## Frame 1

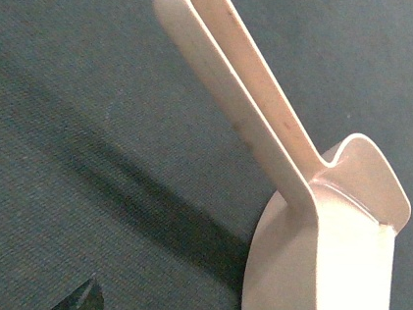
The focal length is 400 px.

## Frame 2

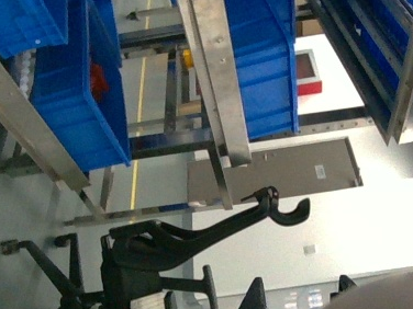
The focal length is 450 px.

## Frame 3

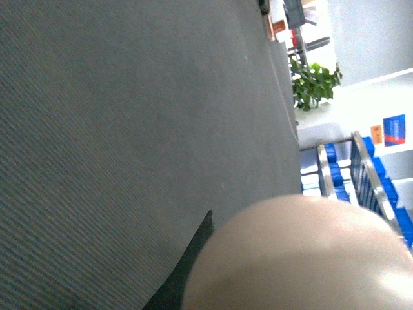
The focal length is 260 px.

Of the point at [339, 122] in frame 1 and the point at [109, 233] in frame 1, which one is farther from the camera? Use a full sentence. Of the two, the point at [109, 233] in frame 1 and the point at [339, 122] in frame 1, the farther is the point at [339, 122] in frame 1.
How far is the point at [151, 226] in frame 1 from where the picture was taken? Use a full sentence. Seen from the camera, the point at [151, 226] in frame 1 lies at a depth of 8.1 inches.
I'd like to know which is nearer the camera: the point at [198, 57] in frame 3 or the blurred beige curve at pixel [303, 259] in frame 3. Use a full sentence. Comparing the point at [198, 57] in frame 3 and the blurred beige curve at pixel [303, 259] in frame 3, the smaller distance from the camera belongs to the blurred beige curve at pixel [303, 259] in frame 3.
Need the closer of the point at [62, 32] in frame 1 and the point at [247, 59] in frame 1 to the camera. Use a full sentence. Weighing the point at [62, 32] in frame 1 against the point at [247, 59] in frame 1 for camera distance, the nearer is the point at [247, 59] in frame 1.
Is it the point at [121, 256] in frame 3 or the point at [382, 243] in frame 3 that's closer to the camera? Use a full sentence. Of the point at [121, 256] in frame 3 and the point at [382, 243] in frame 3, the lower depth value goes to the point at [382, 243] in frame 3.
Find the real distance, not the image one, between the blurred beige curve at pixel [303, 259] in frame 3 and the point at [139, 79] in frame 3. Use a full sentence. The 3D distance between the blurred beige curve at pixel [303, 259] in frame 3 and the point at [139, 79] in frame 3 comes to 6.9 inches.
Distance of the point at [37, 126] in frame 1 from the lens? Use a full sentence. The point at [37, 126] in frame 1 is at a depth of 7.5 inches.
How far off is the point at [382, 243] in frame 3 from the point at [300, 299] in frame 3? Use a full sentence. A string stretched from the point at [300, 299] in frame 3 to the point at [382, 243] in frame 3 would measure 1.1 inches.
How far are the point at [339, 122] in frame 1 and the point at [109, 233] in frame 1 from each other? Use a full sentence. Measured in 3D, the distance from the point at [339, 122] in frame 1 to the point at [109, 233] in frame 1 is 10.9 inches.
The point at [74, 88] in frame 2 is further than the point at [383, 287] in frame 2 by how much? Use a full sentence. The distance from the camera to the point at [74, 88] in frame 2 minus the distance to the point at [383, 287] in frame 2 comes out to 48.5 inches.
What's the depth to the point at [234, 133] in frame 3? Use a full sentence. From the lens, the point at [234, 133] in frame 3 is about 15.4 inches away.
